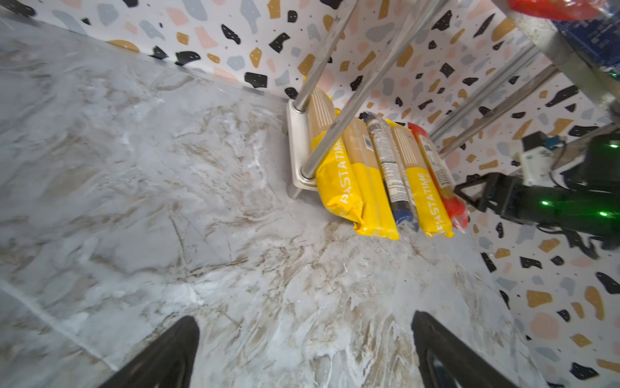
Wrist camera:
How far in front of the tool tip does the yellow PASTATIME bag at column 436, row 224 sit along the tool axis, ignoring sideways offset? In millimetres, please.
296 millimetres more.

Tell me which way, left or right, the TCP should go for the yellow PASTATIME bag at column 436, row 224.
The answer is right.

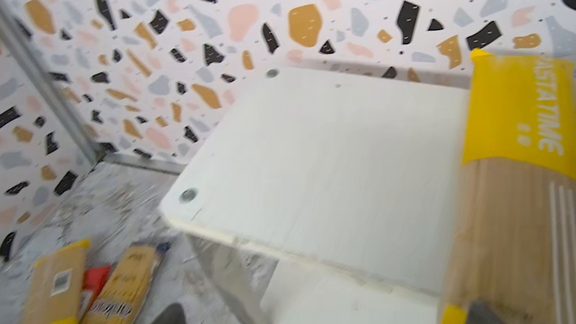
How far in front of the tool tip does the yellow-ended bag at column 524, row 253 sit along the tool axis, ignoring sideways offset? In millimetres, please.
85 millimetres more.

Tell me which way, left or right, the TCP should go for the yellow-ended bag at column 524, row 253.
The answer is right.

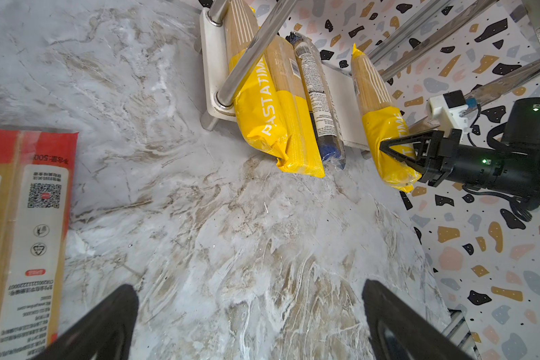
How far in front of the tool tip does the yellow PASTATIME bag at column 385, row 125 sit along the tool axis, ignoring sideways offset? In millimetres, please.
339 millimetres more.

Tell me which way, left or right, the TCP should go for the yellow PASTATIME bag at column 385, row 125.
The answer is right.

